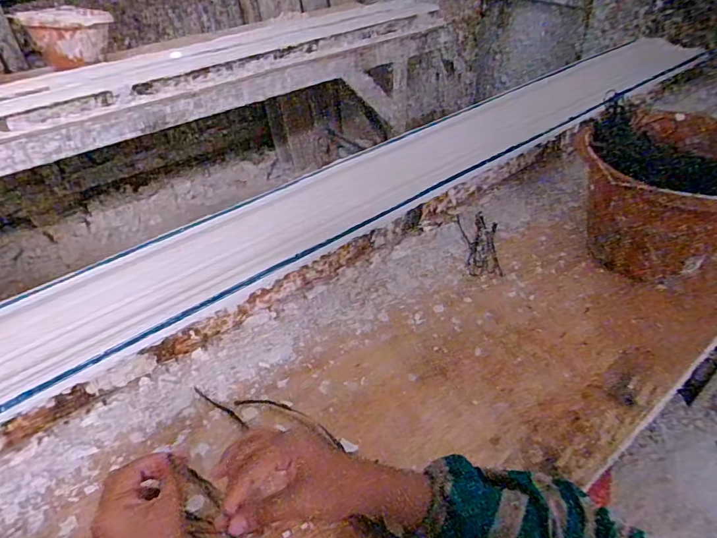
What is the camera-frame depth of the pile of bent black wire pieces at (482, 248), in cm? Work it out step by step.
Edges: (477, 212), (484, 274)
Real size parallel to the image plane ≈ 9.6 cm
Size in the image = √((484 − 477)² + (274 − 212)²) = 62 px
Focal length ≈ 470 px
Distance from the camera = focal length × real size / size in the image = 470 × 9.6 / 62 = 72.8 cm
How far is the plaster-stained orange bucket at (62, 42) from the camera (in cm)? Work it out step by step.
Edges: (19, 24), (111, 14)
Real size parallel to the image plane ≈ 29.7 cm
Size in the image = √((111 − 19)² + (24 − 14)²) = 93 px
Distance from the camera = focal length × real size / size in the image = 470 × 29.7 / 93 = 150.1 cm
